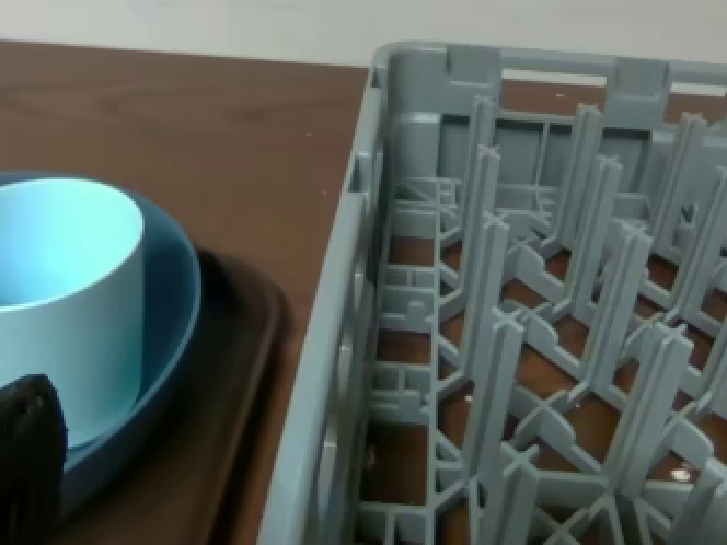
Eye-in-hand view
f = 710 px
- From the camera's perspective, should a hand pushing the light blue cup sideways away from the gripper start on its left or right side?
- right
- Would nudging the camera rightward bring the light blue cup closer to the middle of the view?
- no
